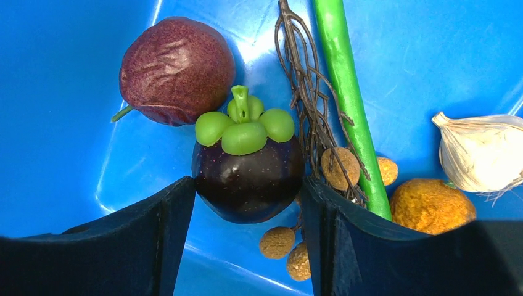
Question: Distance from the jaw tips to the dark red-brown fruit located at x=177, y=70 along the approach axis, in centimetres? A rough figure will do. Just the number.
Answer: 3

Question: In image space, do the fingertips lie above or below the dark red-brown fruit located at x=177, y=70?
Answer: below

